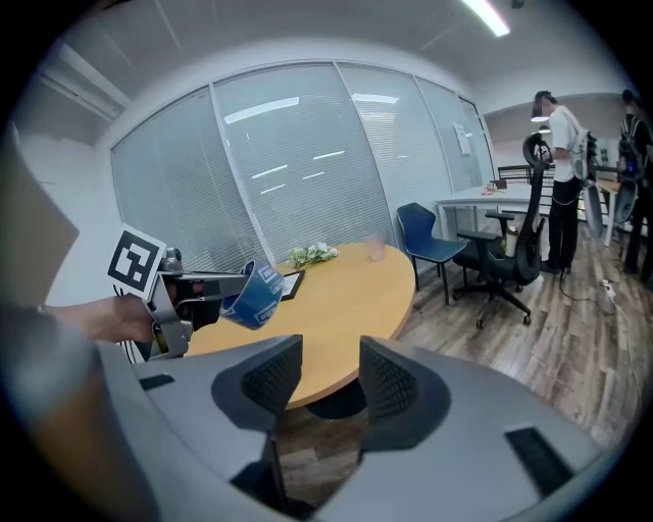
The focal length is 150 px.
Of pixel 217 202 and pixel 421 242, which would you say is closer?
pixel 217 202

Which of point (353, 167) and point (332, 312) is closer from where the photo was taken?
point (332, 312)

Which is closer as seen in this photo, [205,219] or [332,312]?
[332,312]

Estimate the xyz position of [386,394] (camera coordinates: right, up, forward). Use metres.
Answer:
(0.034, -0.079, 0.071)

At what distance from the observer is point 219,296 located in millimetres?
170

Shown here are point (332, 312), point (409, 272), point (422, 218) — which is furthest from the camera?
point (422, 218)

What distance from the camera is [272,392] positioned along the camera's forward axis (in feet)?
0.24

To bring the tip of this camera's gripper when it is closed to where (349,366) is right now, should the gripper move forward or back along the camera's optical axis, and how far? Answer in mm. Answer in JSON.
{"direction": "forward", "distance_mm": 128}

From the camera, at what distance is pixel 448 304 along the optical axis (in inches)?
43.10

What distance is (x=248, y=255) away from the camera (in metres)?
1.06

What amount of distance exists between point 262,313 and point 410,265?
0.47 metres

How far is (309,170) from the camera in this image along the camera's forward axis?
41.36 inches

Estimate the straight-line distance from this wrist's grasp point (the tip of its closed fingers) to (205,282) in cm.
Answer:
15.3

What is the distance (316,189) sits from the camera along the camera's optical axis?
3.597 feet

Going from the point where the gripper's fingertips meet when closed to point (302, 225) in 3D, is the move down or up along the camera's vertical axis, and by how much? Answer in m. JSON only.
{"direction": "up", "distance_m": 0.317}

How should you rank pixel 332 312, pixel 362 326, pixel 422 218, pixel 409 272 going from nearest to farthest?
pixel 362 326 → pixel 332 312 → pixel 409 272 → pixel 422 218

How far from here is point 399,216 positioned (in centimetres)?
126.2

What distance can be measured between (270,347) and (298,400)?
206 mm

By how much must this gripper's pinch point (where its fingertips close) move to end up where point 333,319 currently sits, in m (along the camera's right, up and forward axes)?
(0.019, -0.093, 0.262)

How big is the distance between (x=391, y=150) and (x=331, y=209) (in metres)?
0.83

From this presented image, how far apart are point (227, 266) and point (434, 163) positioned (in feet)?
7.42

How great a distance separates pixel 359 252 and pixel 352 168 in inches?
31.35

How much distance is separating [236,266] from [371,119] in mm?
1699

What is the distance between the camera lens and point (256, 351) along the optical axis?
0.08m

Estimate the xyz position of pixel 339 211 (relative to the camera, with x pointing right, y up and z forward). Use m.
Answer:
(0.087, 0.392, 1.185)

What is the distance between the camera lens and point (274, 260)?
1.13 metres

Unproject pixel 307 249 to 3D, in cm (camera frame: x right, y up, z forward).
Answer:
(-12.4, 7.0, 91.8)
